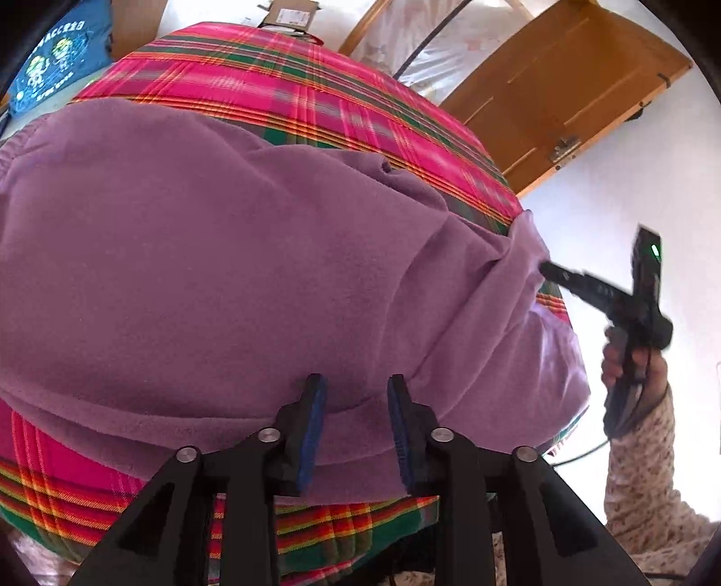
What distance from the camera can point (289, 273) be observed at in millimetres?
122

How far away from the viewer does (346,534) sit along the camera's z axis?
103 millimetres

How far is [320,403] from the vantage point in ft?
0.330

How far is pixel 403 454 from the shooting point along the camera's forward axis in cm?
7.9

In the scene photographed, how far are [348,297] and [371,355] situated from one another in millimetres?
29

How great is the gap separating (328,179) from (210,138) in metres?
0.078

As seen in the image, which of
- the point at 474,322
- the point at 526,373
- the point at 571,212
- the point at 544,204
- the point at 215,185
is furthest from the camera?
the point at 544,204

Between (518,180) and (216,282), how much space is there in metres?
1.283

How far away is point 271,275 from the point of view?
120 mm

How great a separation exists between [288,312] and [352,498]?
9.1cm

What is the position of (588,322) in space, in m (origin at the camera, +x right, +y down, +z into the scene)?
(0.988, 0.052, 0.899)

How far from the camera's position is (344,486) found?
0.350 ft

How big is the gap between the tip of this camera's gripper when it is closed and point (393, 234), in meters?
0.078

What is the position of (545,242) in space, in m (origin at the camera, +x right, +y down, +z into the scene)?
(0.903, -0.329, 1.103)

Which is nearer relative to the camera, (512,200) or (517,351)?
(517,351)

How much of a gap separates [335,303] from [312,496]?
0.288ft

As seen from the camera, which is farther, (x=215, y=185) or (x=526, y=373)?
(x=526, y=373)

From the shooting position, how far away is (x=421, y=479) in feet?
0.213

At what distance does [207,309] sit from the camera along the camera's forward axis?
4.03 inches

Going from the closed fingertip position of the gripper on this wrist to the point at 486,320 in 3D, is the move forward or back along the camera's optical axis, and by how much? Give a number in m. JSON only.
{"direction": "forward", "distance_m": 0.061}

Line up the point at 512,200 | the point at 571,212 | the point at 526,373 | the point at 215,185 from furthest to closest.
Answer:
1. the point at 571,212
2. the point at 512,200
3. the point at 526,373
4. the point at 215,185

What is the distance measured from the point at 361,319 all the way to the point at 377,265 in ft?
0.093

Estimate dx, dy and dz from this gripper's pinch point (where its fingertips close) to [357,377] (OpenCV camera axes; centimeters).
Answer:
(-0.1, -0.3, -0.4)

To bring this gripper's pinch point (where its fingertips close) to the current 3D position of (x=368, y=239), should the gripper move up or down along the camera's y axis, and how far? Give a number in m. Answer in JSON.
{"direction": "up", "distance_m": 0.070}

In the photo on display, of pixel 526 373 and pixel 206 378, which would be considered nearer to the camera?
pixel 206 378

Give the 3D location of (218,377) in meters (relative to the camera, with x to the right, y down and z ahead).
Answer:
(-0.056, 0.027, 0.097)

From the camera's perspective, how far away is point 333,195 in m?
0.136
